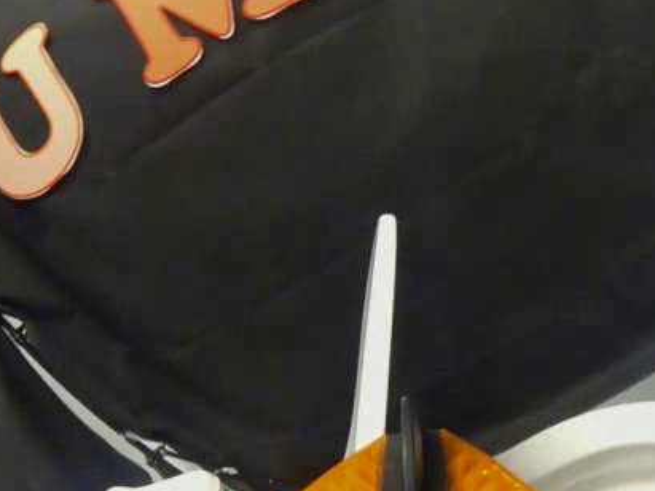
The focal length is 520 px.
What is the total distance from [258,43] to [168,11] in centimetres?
20.6

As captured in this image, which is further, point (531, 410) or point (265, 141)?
point (531, 410)

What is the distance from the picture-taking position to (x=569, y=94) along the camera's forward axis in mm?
936

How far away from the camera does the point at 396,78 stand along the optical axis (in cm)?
94.2

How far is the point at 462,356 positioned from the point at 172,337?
0.67m

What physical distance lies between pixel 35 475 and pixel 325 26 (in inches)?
50.22

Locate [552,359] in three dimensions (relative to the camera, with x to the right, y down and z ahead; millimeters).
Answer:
(525, 317, 1133)

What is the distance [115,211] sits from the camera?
3.449ft

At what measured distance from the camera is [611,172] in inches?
38.57

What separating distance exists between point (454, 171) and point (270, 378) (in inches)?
27.07

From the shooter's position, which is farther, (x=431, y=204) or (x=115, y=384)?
(x=115, y=384)

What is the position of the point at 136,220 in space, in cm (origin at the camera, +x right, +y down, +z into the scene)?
(-40.7, -5.7, 105.6)

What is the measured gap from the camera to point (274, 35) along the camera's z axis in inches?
36.27

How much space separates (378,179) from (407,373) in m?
0.51

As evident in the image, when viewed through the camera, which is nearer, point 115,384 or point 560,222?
point 560,222

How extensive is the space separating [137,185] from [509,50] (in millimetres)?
811

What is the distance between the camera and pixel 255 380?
1.21 meters

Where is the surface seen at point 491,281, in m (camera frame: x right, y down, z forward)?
(0.344, 0.089, 1.062)

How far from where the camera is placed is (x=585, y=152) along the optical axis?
38.14 inches

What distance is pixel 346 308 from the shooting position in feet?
3.61

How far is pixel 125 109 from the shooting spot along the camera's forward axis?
38.52 inches
